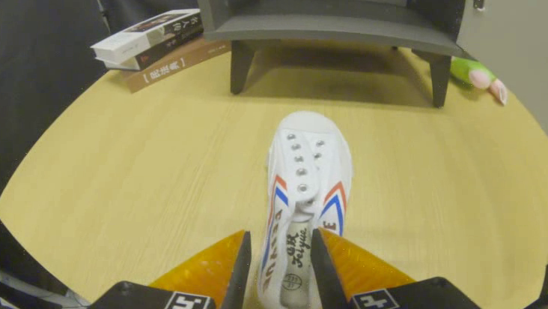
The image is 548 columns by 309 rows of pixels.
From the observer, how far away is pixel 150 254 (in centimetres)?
19.9

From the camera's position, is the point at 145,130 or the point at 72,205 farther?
the point at 145,130

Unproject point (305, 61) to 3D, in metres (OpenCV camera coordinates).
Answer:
(0.066, -0.216, 0.466)

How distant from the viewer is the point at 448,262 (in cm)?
16.7

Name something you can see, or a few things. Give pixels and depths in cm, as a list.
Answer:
- small white shoe (305, 195): 17.7 cm
- wooden table (144, 180): 27.0 cm

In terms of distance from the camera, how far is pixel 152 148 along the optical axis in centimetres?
31.3

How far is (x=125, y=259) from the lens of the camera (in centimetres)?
19.3

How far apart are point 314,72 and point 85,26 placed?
82.1 cm

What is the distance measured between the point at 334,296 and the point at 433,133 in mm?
313

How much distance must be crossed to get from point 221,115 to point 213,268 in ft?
0.934

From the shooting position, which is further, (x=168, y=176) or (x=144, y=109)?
(x=144, y=109)

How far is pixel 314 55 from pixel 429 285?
0.514 meters

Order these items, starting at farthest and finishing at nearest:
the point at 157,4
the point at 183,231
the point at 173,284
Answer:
the point at 157,4 > the point at 183,231 > the point at 173,284

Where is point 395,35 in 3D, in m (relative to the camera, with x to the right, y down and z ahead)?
(0.150, -0.165, 0.240)

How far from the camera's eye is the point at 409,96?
14.55 inches

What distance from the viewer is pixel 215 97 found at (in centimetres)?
38.9

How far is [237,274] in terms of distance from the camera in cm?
10.1

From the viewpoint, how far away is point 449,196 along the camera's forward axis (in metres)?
0.222
